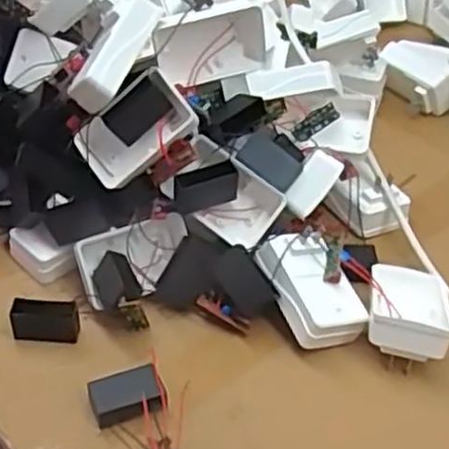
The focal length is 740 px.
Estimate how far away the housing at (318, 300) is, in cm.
55.4
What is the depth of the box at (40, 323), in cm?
55.6
